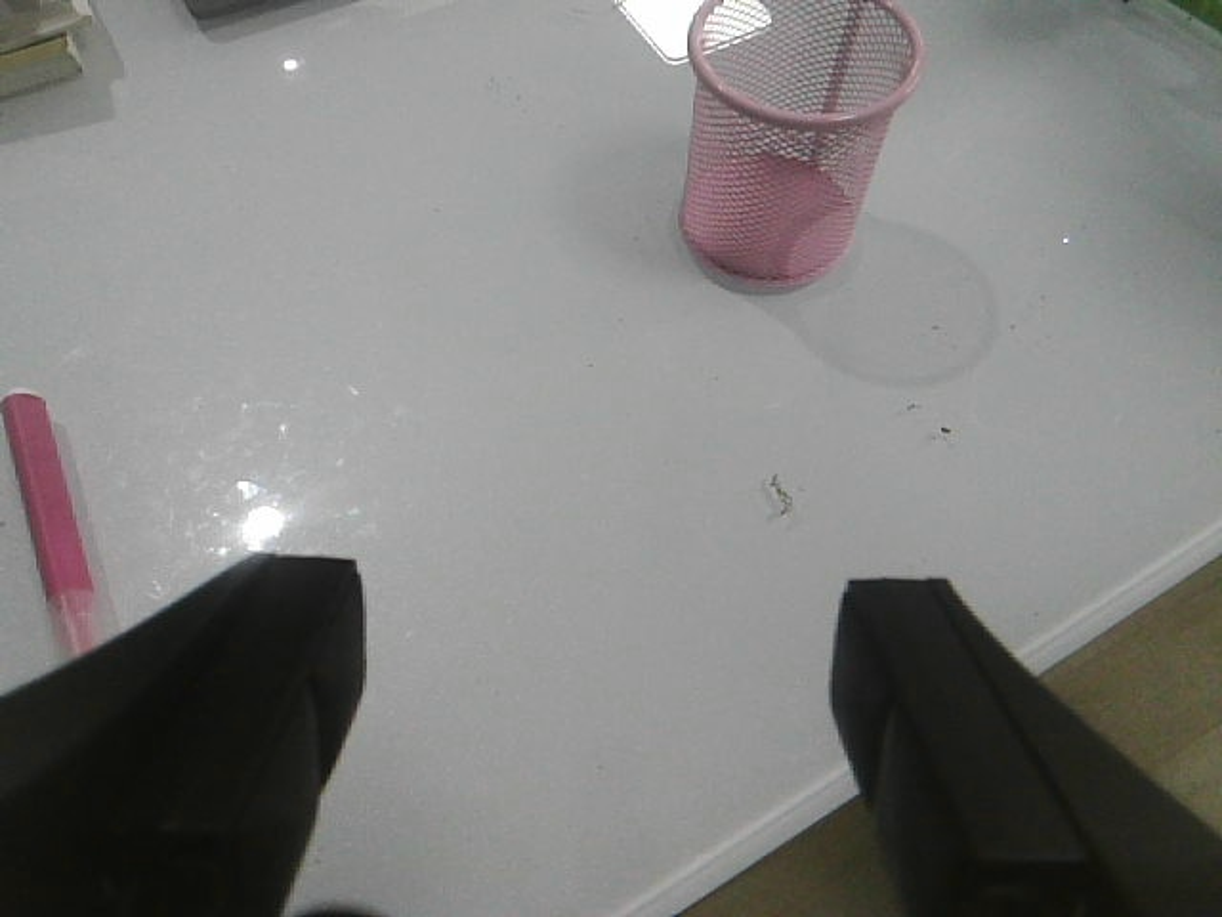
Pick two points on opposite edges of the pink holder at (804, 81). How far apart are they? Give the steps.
Actual size: about 7.3 cm
Edges: (692, 137), (879, 146)
Size in the image = sqrt((879 - 692)^2 + (146 - 137)^2) = 187 px
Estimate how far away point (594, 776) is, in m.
0.314
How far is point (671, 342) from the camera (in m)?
0.406
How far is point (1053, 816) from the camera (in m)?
0.073
